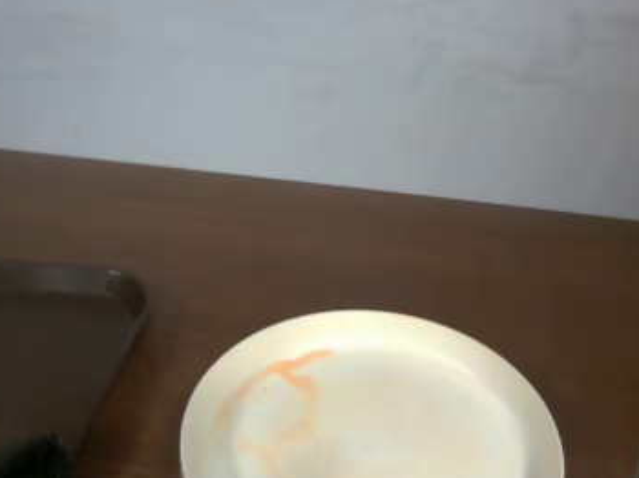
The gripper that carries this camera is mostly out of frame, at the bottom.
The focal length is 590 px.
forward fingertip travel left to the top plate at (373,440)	17 centimetres
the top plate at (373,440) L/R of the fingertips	right
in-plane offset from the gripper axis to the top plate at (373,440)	right: 1 centimetre, down: 15 centimetres
